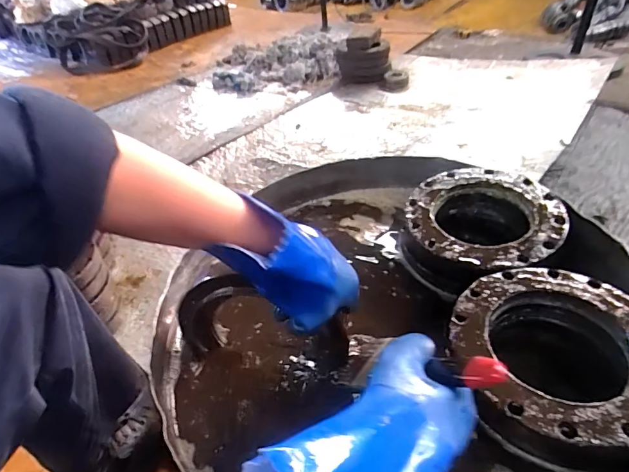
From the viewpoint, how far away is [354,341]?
50.5cm

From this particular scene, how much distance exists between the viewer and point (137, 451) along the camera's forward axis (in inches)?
26.47

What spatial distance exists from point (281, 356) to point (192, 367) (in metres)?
0.109

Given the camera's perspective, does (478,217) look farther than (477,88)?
No

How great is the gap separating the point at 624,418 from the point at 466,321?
149mm

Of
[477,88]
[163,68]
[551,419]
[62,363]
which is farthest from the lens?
[163,68]

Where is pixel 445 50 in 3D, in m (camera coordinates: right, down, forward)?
(0.738, -1.044, 2.308)

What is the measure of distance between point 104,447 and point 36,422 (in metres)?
0.174

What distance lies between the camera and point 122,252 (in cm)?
112.6

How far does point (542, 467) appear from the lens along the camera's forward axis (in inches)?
15.10

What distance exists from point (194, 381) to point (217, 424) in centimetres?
6.5

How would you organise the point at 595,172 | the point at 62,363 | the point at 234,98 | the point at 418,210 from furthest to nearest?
the point at 234,98
the point at 595,172
the point at 418,210
the point at 62,363

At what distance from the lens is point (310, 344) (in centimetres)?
50.3

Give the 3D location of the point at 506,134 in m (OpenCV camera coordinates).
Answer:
(0.670, -0.352, 1.431)

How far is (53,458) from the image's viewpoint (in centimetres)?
54.7

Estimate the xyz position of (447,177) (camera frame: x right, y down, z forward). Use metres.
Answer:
(0.197, -0.087, 0.612)

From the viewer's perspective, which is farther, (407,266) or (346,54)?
(346,54)

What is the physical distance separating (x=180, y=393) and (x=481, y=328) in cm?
34.2

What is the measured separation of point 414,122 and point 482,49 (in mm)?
1033

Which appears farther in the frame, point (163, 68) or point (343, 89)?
point (163, 68)

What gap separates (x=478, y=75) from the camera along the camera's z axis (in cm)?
173.9

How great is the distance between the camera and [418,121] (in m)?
1.567

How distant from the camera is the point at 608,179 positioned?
1.201 metres
